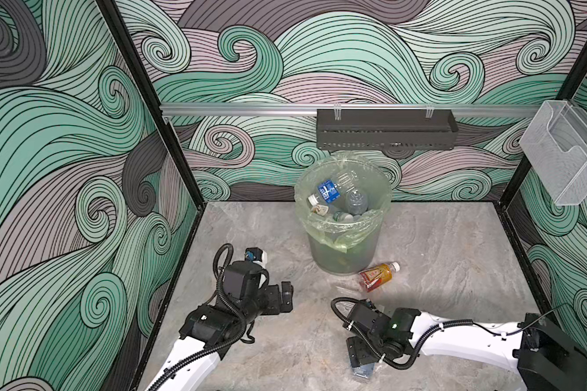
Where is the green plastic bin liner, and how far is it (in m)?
(374, 177), 0.944 m
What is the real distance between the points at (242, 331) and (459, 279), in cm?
73.0
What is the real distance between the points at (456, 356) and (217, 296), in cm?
42.5
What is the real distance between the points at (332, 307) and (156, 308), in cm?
63.3
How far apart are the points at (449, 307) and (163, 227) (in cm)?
93.2
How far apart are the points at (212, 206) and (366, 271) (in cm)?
65.4
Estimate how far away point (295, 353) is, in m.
0.869
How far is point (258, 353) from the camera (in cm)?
87.0
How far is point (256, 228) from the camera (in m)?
1.156
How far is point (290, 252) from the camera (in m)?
1.091
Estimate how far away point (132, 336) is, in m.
0.877
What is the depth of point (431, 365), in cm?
84.8
